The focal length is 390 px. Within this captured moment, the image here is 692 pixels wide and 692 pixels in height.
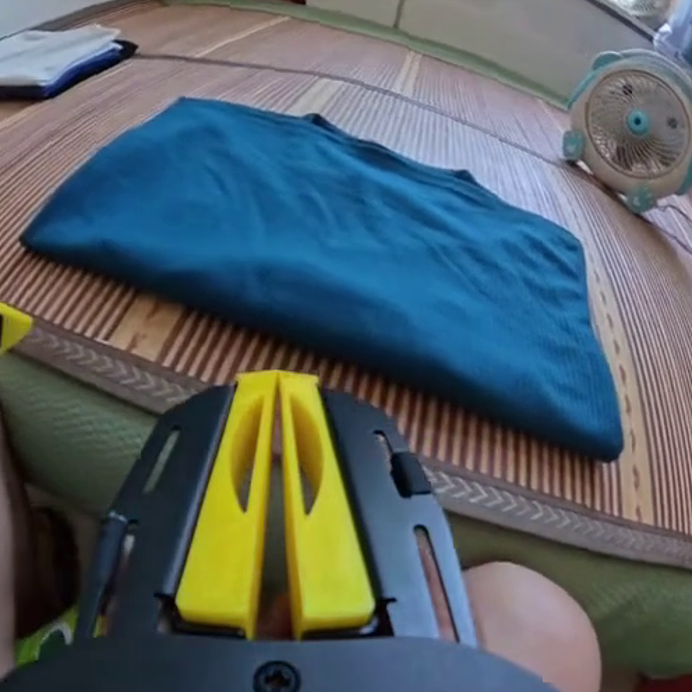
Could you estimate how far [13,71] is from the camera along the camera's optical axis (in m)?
0.60

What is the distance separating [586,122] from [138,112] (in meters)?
1.11

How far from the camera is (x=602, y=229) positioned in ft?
2.42

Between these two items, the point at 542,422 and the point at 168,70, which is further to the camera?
the point at 168,70

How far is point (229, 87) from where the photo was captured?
736mm

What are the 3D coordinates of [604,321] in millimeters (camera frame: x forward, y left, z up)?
(535, -395, 42)

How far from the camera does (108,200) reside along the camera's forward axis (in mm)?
408

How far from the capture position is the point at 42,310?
34.0cm

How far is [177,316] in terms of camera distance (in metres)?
0.38

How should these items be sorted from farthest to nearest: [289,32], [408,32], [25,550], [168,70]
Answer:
1. [408,32]
2. [289,32]
3. [168,70]
4. [25,550]

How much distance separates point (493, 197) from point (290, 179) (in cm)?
34.6

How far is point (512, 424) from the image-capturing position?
37.5 centimetres

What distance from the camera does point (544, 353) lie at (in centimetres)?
42.8

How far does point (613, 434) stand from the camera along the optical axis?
1.217 feet

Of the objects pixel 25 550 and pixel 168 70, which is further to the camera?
pixel 168 70

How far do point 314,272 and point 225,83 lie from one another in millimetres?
676

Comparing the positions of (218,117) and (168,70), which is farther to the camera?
(168,70)

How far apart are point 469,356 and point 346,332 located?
0.410 feet

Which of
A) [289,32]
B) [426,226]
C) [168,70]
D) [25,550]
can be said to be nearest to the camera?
[25,550]

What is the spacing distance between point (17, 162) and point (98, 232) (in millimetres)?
320

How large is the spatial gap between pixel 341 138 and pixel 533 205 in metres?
0.38

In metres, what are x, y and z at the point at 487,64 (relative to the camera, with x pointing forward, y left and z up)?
(1.699, -0.780, 1.438)

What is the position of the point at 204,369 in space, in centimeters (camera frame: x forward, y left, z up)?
(35.5, 13.4, -2.1)
